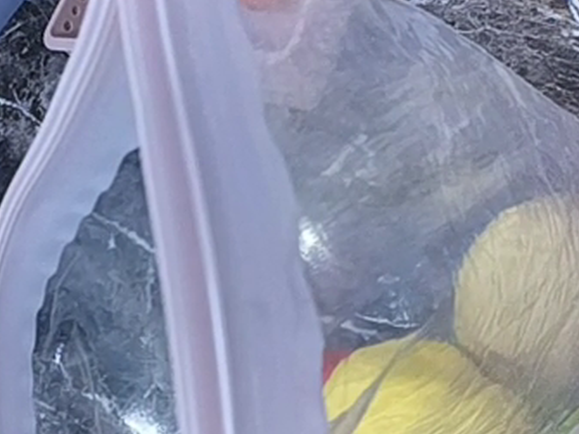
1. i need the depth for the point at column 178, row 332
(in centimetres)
around 7 centimetres
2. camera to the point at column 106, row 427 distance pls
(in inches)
around 15 inches
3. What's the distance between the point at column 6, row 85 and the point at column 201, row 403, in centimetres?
around 56 centimetres
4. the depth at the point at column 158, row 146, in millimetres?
around 65 millimetres
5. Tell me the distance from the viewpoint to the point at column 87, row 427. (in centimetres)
around 38 centimetres
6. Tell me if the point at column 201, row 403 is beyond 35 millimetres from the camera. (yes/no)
yes
